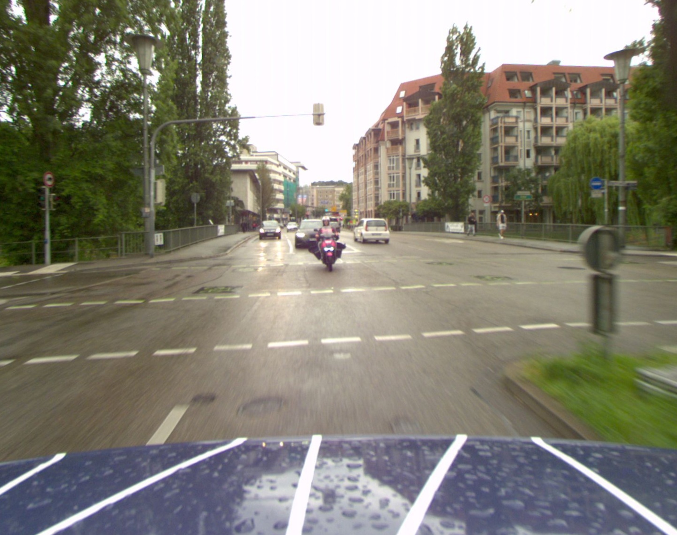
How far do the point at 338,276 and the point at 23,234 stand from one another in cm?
1327

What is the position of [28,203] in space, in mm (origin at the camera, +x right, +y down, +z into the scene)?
(-12111, -2495, 15899)

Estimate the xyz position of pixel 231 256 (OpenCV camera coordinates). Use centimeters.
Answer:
(-494, -53, 1928)

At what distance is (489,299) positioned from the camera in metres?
9.16

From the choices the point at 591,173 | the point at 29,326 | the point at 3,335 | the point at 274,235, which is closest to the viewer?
the point at 3,335

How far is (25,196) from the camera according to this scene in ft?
51.9

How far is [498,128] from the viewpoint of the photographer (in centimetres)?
6106

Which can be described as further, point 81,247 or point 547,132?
point 547,132

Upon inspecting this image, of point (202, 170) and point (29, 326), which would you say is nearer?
point (29, 326)

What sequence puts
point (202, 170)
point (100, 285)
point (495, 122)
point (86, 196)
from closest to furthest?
point (100, 285), point (86, 196), point (202, 170), point (495, 122)

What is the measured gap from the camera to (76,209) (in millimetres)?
17203

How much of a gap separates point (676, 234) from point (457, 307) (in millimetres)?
18919

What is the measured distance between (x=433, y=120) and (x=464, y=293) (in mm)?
45379

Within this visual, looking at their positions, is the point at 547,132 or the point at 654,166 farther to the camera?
the point at 547,132

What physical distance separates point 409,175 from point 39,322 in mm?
64480

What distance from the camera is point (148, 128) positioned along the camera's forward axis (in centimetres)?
1777

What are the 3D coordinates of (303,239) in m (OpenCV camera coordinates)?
(-1.86, -1.50, 22.05)

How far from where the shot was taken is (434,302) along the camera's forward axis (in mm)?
8833

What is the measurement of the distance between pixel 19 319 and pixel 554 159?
65997mm

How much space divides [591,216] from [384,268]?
154 feet

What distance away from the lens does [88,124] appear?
60.1ft

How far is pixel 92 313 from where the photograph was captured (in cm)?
830

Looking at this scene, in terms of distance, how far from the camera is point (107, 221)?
17.6 metres
